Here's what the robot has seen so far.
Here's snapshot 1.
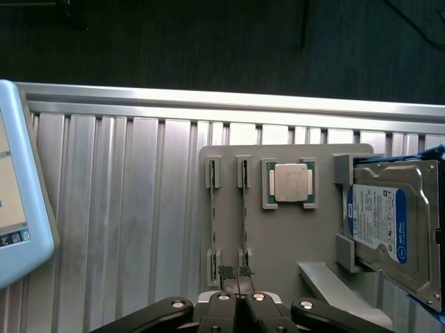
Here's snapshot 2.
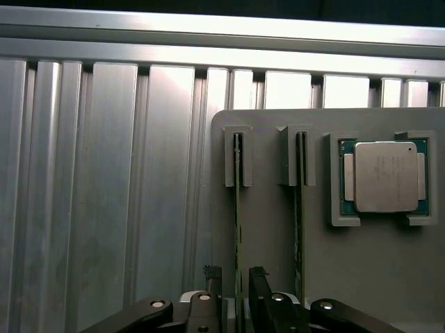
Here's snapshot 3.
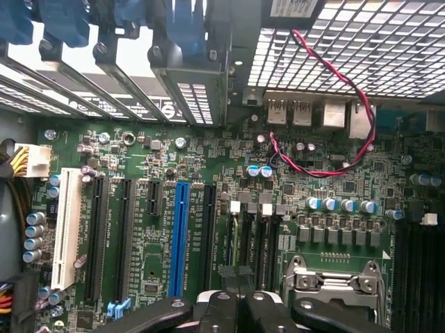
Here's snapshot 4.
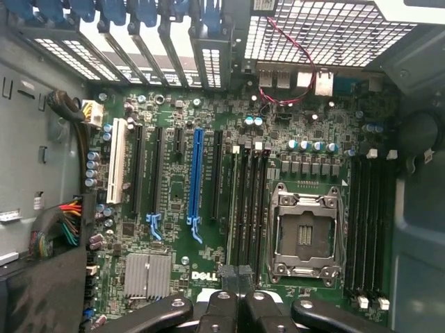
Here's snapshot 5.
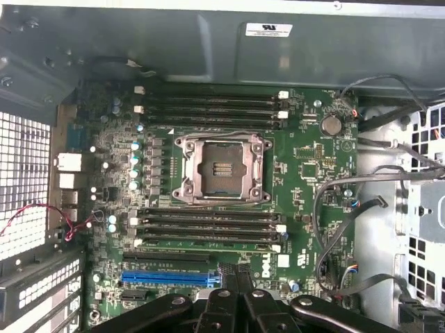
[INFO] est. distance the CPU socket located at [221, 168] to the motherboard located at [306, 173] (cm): 9.1
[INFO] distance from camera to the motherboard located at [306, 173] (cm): 29.2
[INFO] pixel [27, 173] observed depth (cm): 22.8
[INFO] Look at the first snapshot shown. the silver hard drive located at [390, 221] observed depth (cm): 22.6
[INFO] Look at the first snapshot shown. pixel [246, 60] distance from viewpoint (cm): 120.2
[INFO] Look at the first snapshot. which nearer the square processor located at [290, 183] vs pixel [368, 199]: pixel [368, 199]
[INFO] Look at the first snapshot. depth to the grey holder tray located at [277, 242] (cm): 32.5
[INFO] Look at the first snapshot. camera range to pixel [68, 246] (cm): 33.6
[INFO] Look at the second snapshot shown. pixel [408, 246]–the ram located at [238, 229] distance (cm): 11.4
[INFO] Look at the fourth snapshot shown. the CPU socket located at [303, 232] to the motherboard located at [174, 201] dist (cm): 13.7
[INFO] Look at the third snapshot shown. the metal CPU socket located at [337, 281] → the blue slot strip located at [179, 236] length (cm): 12.0
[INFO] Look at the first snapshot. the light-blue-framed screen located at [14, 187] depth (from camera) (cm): 29.9
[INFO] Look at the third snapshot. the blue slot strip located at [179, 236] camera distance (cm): 19.9
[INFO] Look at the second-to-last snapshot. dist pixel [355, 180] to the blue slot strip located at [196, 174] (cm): 16.5
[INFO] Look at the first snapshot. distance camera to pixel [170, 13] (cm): 121.0
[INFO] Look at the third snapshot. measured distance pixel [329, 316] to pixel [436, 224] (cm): 16.9
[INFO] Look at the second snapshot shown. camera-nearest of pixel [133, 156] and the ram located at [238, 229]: ram located at [238, 229]
